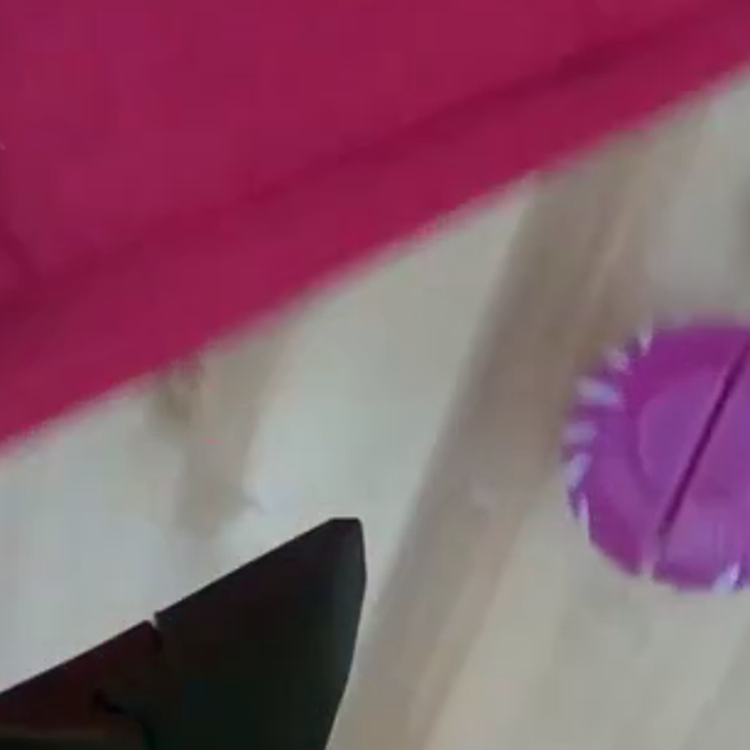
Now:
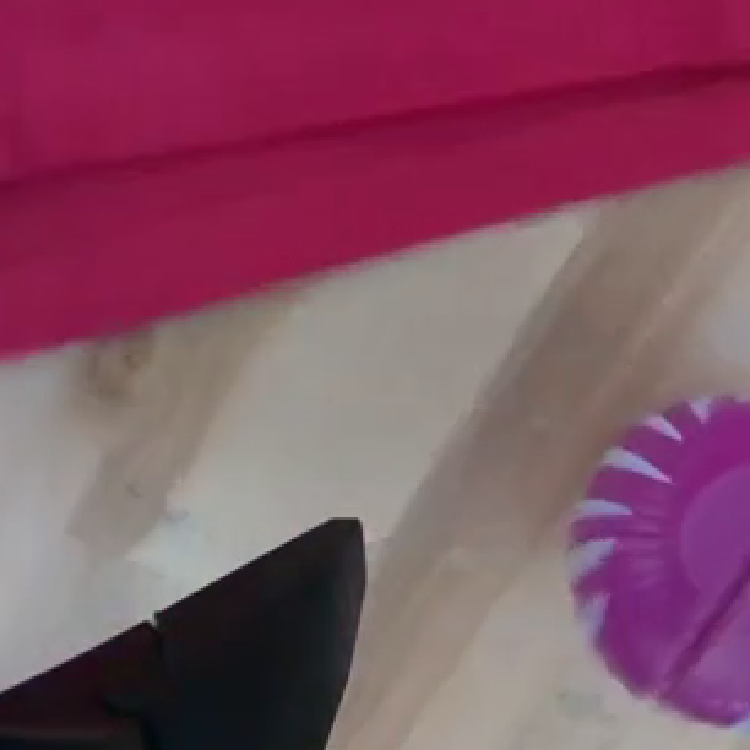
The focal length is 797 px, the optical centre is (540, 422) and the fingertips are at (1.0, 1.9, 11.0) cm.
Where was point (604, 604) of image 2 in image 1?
[587, 508]
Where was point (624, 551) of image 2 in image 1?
[597, 462]
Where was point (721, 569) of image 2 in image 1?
[674, 463]
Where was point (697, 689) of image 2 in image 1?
[677, 566]
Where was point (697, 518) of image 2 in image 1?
[648, 426]
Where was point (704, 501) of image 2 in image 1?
[652, 411]
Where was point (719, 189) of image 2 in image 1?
[638, 139]
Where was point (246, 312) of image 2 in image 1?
[272, 325]
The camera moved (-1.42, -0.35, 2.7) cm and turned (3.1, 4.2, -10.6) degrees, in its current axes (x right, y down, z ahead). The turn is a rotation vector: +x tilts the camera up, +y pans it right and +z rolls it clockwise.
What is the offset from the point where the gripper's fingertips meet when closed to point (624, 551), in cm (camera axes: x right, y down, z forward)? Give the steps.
Match in image 1: (597, 462)
Lens distortion: small
Corrected for the turn = (597, 462) rotated by (-3.1, -4.2, 10.6) degrees = (527, 509)
Parallax in x = 527 − 624 = -97 px
Pixels from centre = 527 − 540 = -13 px
Depth = (focal length × move right − pixels from centre × move ahead) / parallax = (797 × (-1.42) − (-13) × 2.7) / (-97) = (-1131.74 − (-35.1)) / (-97) = -1096.64 / (-97) = 11.3 cm
Right of the camera = (x − centre x) × depth / focal length = (624 − 540) × 11.3 / 797 = 1.2 cm
Down from the camera = (y − centre y) × depth / focal length = (551 − 422) × 11.3 / 797 = 1.8 cm
Offset = (right, down, depth) − fingertips = (1.2, 1.8, 11.3) − (1.0, 1.9, 11.0) = (0.2, -0.1, 0.3) cm
Between the fingers? yes
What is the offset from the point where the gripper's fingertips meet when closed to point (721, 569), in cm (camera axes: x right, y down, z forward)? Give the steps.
Match in image 1: (674, 463)
Lens distortion: small
Corrected for the turn = (674, 463) rotated by (-3.1, -4.2, 10.6) degrees = (602, 524)
Parallax in x = 602 − 721 = -119 px
Pixels from centre = 602 − 540 = 62 px
Depth = (focal length × move right − pixels from centre × move ahead) / parallax = (797 × (-1.42) − 62 × 2.7) / (-119) = (-1131.74 − 167.4) / (-119) = -1299.14 / (-119) = 10.9 cm
Right of the camera = (x − centre x) × depth / focal length = (721 − 540) × 10.9 / 797 = 2.5 cm
Down from the camera = (y − centre y) × depth / focal length = (569 − 422) × 10.9 / 797 = 2.0 cm
Offset = (right, down, depth) − fingertips = (2.5, 2.0, 10.9) − (1.0, 1.9, 11.0) = (1.5, 0.1, -0.1) cm
Between the fingers? yes
